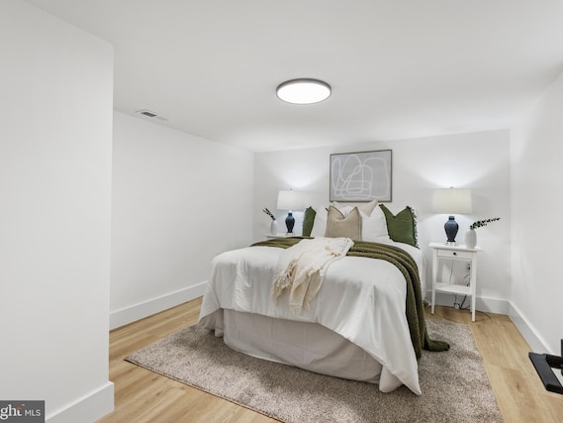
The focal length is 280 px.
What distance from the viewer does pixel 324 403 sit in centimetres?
177

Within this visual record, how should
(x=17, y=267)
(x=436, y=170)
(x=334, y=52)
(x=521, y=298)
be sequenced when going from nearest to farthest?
1. (x=17, y=267)
2. (x=334, y=52)
3. (x=521, y=298)
4. (x=436, y=170)

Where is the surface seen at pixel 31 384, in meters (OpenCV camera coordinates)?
(-1.25, 0.87, 1.47)

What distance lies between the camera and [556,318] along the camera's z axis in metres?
1.97

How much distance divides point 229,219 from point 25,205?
10.5 ft

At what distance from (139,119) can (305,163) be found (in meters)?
2.45

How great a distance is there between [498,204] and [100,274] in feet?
13.3

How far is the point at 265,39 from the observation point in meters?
1.70

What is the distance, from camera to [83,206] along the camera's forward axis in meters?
1.68

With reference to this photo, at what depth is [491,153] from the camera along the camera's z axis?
338 cm

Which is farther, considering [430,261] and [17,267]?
[430,261]

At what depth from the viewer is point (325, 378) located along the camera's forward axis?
6.68 feet

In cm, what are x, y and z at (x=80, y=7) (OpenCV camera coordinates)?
(-102, -104, 150)

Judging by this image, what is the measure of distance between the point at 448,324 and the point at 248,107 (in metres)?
3.08

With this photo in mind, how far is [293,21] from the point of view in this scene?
1530mm

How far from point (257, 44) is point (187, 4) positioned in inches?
17.8

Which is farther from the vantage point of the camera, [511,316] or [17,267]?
[511,316]

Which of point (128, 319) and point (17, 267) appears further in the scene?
point (128, 319)

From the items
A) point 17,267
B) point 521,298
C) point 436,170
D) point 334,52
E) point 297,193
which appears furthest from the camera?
point 297,193

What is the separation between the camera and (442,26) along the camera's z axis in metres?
1.52

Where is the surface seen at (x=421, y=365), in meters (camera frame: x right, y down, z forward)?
(1.09, 1.19, 2.15)

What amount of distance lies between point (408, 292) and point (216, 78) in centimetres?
222

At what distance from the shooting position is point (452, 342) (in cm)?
254
